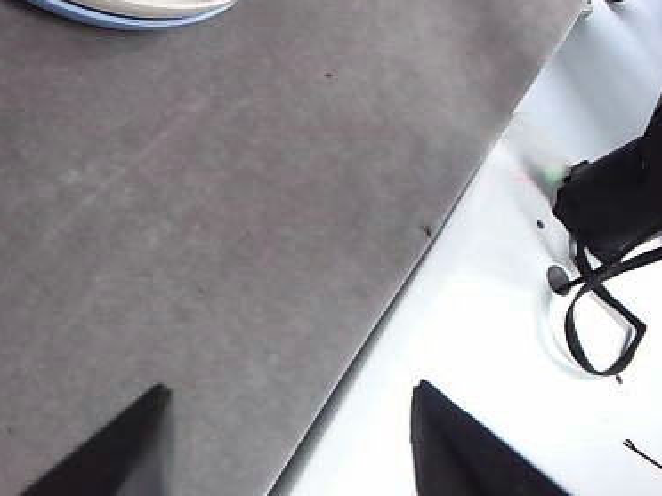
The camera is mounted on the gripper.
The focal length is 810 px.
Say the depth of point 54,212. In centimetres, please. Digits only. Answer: 34.0
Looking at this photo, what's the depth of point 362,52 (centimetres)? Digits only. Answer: 48.6
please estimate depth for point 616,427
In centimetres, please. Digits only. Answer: 49.4
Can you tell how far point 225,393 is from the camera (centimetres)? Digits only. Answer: 35.7
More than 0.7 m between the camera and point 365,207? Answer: no
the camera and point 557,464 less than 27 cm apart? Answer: no
